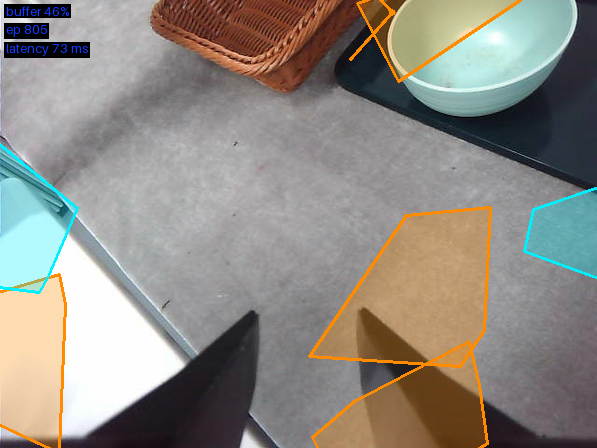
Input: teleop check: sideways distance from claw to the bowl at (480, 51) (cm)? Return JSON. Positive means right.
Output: {"right_cm": 14.1}
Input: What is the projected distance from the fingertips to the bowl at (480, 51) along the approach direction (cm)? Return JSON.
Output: {"value_cm": 26.4}
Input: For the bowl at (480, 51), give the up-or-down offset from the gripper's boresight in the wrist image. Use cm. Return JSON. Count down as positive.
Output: {"down_cm": -7.7}
